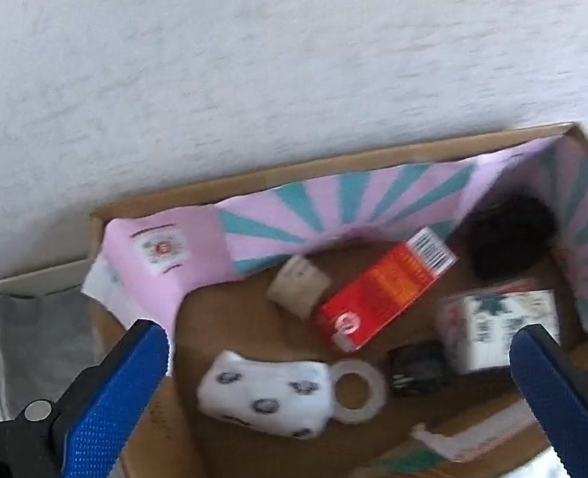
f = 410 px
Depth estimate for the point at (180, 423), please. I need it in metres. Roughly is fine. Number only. 0.21
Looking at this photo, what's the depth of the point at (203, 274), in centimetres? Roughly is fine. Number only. 24
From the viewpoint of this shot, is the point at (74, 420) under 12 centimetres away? Yes.
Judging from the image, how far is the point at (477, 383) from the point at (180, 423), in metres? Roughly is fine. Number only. 0.19
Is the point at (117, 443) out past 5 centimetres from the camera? Yes.
